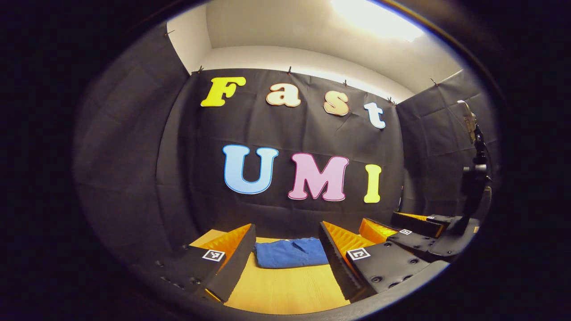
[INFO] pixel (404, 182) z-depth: 639 millimetres
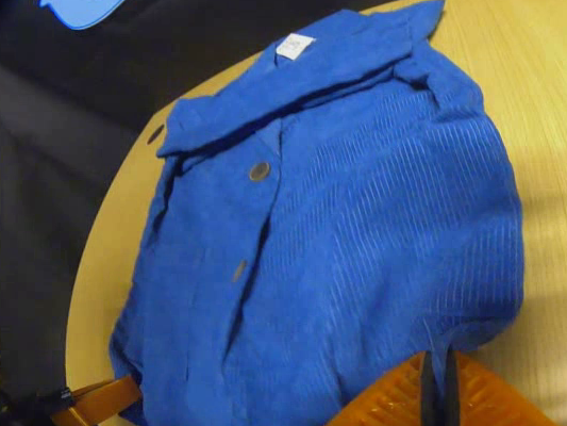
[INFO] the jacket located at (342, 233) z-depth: 211 millimetres
